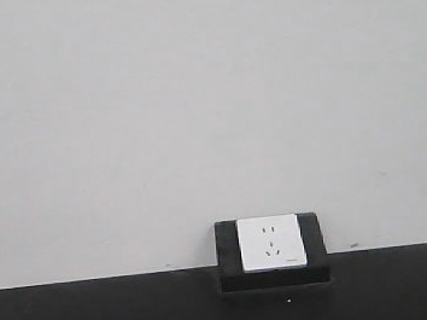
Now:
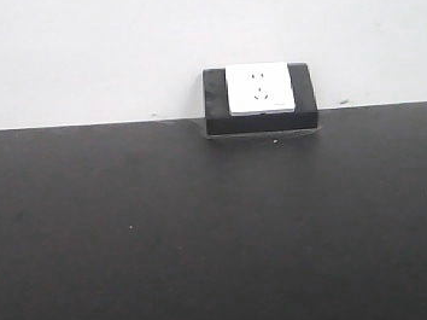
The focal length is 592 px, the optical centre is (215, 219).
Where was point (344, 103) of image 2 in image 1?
[354, 246]
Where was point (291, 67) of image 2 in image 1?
[300, 217]
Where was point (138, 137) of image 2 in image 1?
[153, 296]
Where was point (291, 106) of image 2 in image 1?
[303, 262]
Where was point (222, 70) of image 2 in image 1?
[233, 223]
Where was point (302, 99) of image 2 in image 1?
[313, 253]
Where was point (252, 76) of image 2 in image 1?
[263, 230]
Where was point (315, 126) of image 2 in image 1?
[327, 279]
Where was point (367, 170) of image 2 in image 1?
out of view
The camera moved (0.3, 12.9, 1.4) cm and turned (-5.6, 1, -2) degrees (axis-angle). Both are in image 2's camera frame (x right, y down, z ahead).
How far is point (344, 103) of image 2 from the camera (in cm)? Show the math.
Match in image 1: (354, 246)
Lens distortion: small
With the camera's turn undone = (354, 246) rotated by (5.6, -1, 2) degrees = (343, 193)
Parallax in y = 193 - 103 = 90 px
Pixels from centre = 193 - 219 = -26 px
Depth = (focal length × move down - pixels from centre × move ahead) / parallax = (592 × 12.9 - (-26) × 1.4) / 90 = (7636.8 - (-36.4)) / 90 = 7673.2 / 90 = 85.3 cm
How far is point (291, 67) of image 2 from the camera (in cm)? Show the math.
Match in image 1: (300, 217)
Lens distortion: small
With the camera's turn undone = (300, 217) rotated by (5.6, -1, 2) degrees = (291, 162)
Parallax in y = 162 - 67 = 95 px
Pixels from centre = 162 - 219 = -57 px
Depth = (focal length × move down - pixels from centre × move ahead) / parallax = (592 × 12.9 - (-57) × 1.4) / 95 = (7636.8 - (-79.8)) / 95 = 7716.6 / 95 = 81.2 cm
